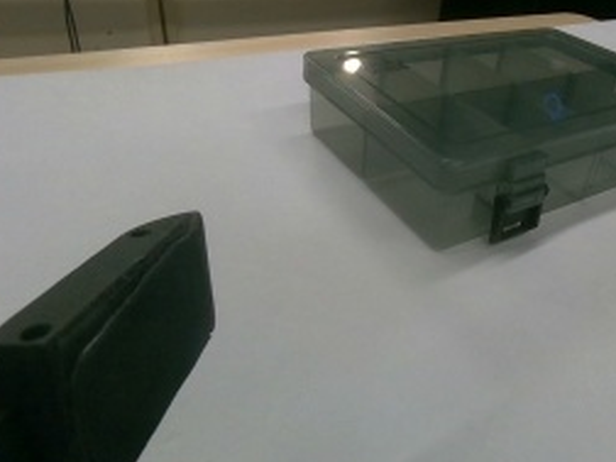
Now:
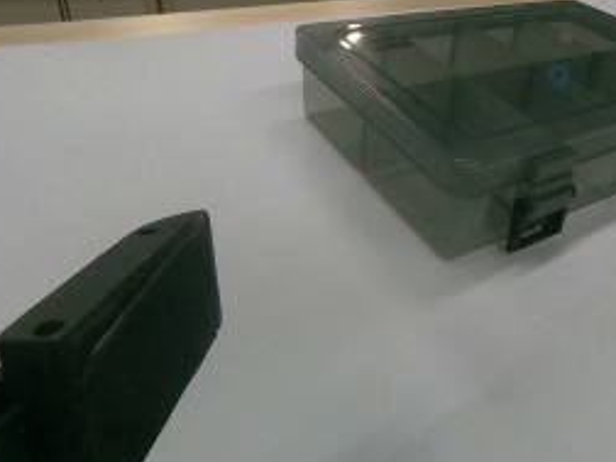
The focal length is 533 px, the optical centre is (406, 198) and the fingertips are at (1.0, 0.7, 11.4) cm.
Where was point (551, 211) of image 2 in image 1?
[527, 207]
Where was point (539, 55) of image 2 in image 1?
[519, 75]
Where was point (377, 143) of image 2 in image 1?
[377, 152]
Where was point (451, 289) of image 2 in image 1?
[441, 277]
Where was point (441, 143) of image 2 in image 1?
[431, 148]
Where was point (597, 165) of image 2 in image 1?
[568, 168]
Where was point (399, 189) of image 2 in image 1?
[397, 193]
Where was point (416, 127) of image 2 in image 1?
[411, 135]
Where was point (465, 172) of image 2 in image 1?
[451, 171]
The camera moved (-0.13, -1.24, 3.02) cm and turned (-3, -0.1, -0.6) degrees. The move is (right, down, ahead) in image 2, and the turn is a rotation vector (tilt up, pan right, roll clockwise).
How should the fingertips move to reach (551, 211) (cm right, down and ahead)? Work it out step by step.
Match in image 1: (527, 207)
Lens distortion: small
Without the rotation = (527, 207) rotated by (3, 0.1, 0.6) degrees = (528, 180)
Disparity in y = 180 - 211 = -31 px
Pixels from centre = 180 - 198 = -18 px
Depth = (focal length * move down - pixels from centre * move ahead) / disparity = (533 * (-1.24) - (-18) * 3.02) / (-31) = (-660.92 - (-54.36)) / (-31) = -606.56 / (-31) = 19.6 cm
Right of the camera = (x - centre x) * depth / focal length = (551 - 406) * 19.6 / 533 = 5.3 cm
Down from the camera = (y - centre y) * depth / focal length = (211 - 198) * 19.6 / 533 = 0.5 cm
Offset = (right, down, depth) - fingertips = (5.3, 0.5, 19.6) - (1.0, 0.7, 11.4) = (4.3, -0.2, 8.2) cm
If I closed now, would that point be between the fingertips? no
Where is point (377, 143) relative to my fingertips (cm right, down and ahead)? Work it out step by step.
Match in image 1: (377, 152)
Lens distortion: small
Without the rotation = (377, 152) rotated by (3, 0.1, 0.6) degrees = (378, 123)
Disparity in y = 123 - 143 = -20 px
Pixels from centre = 123 - 198 = -75 px
Depth = (focal length * move down - pixels from centre * move ahead) / disparity = (533 * (-1.24) - (-75) * 3.02) / (-20) = (-660.92 - (-226.5)) / (-20) = -434.42 / (-20) = 21.7 cm
Right of the camera = (x - centre x) * depth / focal length = (377 - 406) * 21.7 / 533 = -1.2 cm
Down from the camera = (y - centre y) * depth / focal length = (143 - 198) * 21.7 / 533 = -2.2 cm
Offset = (right, down, depth) - fingertips = (-1.2, -2.2, 21.7) - (1.0, 0.7, 11.4) = (-2.2, -2.9, 10.3) cm
If I closed now, would that point be between the fingertips? no
